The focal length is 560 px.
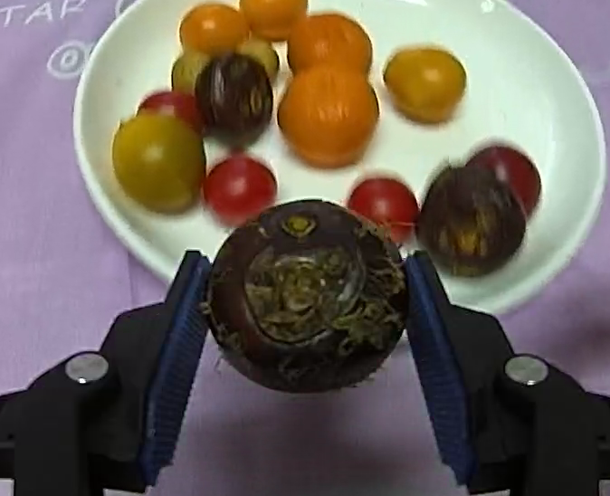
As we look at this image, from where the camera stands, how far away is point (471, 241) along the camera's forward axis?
202 mm

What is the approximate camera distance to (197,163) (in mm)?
221

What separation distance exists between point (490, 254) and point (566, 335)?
0.205 feet

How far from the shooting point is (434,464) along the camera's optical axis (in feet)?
0.645

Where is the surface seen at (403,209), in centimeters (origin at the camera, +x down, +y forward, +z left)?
(-1.5, 21.8, -3.9)

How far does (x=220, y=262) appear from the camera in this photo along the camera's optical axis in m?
0.118

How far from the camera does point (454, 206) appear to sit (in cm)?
20.2

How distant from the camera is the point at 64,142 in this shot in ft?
0.834

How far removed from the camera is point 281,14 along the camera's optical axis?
28.2cm

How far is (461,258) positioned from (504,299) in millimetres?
24

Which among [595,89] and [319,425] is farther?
[595,89]

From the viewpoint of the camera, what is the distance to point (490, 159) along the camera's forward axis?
21.8 cm

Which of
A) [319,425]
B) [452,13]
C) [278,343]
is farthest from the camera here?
[452,13]

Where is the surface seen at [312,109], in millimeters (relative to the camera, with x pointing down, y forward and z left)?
(-59, 233, -3)

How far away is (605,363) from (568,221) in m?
0.067

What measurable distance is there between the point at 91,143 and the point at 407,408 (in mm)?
170

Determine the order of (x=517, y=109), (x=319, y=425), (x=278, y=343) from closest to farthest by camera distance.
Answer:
(x=278, y=343) → (x=319, y=425) → (x=517, y=109)

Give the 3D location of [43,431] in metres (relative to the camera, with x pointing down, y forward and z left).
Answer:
(0.027, 0.068, 0.035)

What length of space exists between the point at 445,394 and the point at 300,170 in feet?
0.591

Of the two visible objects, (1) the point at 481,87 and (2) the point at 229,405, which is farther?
(1) the point at 481,87

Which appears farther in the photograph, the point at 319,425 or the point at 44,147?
the point at 44,147

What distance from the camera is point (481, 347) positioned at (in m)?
0.092

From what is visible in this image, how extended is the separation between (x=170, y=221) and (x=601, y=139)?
204 mm
